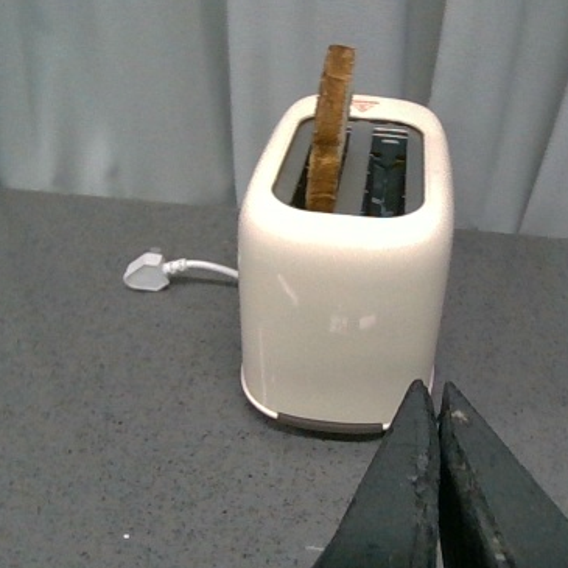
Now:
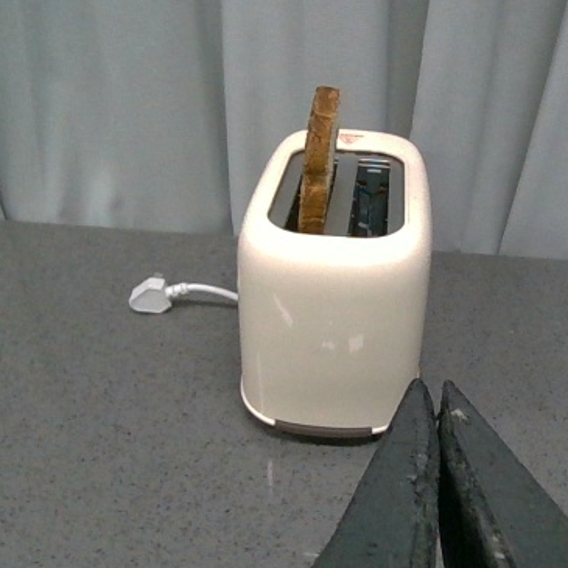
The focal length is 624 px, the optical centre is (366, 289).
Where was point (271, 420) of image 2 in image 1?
[273, 413]
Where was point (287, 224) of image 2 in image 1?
[293, 200]
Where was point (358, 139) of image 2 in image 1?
[373, 106]
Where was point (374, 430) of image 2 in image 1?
[384, 426]
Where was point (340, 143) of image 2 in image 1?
[353, 111]
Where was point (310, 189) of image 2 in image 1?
[320, 160]
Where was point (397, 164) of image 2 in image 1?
[416, 134]
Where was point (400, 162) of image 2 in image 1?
[419, 132]
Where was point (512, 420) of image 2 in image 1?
[534, 416]
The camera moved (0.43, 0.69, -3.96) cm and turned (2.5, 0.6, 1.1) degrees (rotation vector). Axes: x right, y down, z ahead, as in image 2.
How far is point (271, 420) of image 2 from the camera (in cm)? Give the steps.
Same point in image 1: (273, 413)
Lens distortion: small
With the camera's turn undone = (273, 413) rotated by (-2.5, -0.6, -1.1) degrees = (268, 444)
Shift in y = 444 - 420 = 24 px
Pixels from centre = 444 - 289 = 155 px
Depth = (focal length * move down - pixels from centre * move ahead) / shift = (624 * 0.69 - 155 * (-3.96)) / 24 = (430.56 - (-613.8)) / 24 = 1044.36 / 24 = 43.5 cm
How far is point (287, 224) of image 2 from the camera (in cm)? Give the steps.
Same point in image 1: (293, 200)
Lens distortion: small
With the camera's turn undone = (293, 200) rotated by (-2.5, -0.6, -1.1) degrees = (285, 229)
Shift in y = 229 - 224 = 5 px, too small to triangulate
Estimated depth ≈ 40.0 cm
